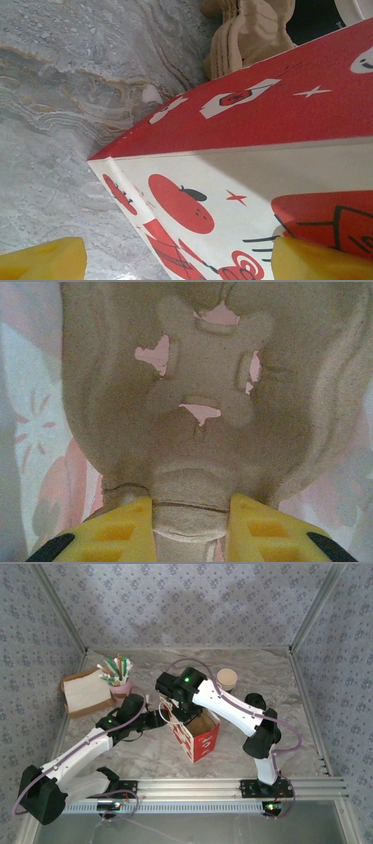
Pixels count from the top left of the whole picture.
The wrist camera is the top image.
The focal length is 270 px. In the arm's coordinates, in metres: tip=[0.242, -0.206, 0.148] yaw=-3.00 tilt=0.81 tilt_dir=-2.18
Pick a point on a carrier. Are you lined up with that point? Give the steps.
Carrier: at (253, 28)
Spot straight below the gripper: (75, 214)
Offset right in the image ≈ 0.135 m
Offset up in the image ≈ 0.164 m
Image right, in the arm's axes = (cos(yaw), sin(yaw)) = (cos(-3.00), sin(-3.00)) = (-0.990, -0.141)
Image up, in the arm's axes = (-sin(yaw), cos(yaw)) = (0.141, -0.990)
Move = offset right × image right + offset up × image up = 0.135 × (-0.990, -0.141) + 0.164 × (0.141, -0.990) = (-0.111, -0.181) m
Goal = tip + move = (0.242, -0.206) + (-0.111, -0.181) = (0.131, -0.387) m
Length of the move = √((-0.111)² + (-0.181)²) = 0.212 m
Lined up (within 0.02 m)? 0.212 ≥ 0.02, so no
